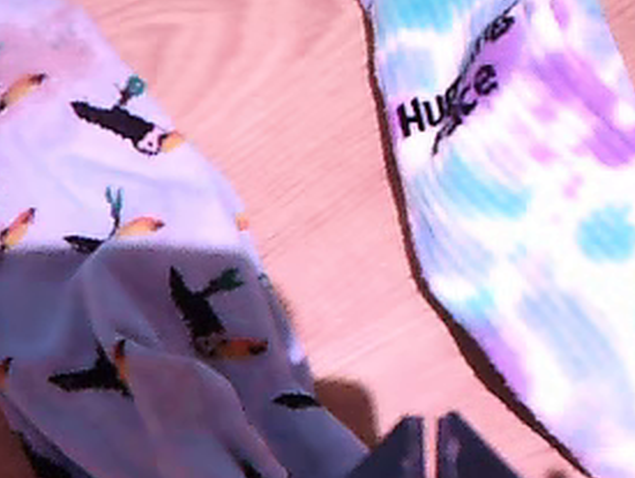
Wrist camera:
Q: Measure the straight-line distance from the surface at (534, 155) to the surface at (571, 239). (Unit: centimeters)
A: 2.6 centimeters.
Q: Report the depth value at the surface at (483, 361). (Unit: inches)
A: 11.9 inches.
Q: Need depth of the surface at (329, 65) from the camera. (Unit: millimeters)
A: 331 millimeters.
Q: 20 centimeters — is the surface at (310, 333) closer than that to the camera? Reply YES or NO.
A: NO.
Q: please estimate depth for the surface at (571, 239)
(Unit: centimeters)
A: 28.8 centimeters.
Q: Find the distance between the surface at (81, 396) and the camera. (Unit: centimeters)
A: 25.4 centimeters.
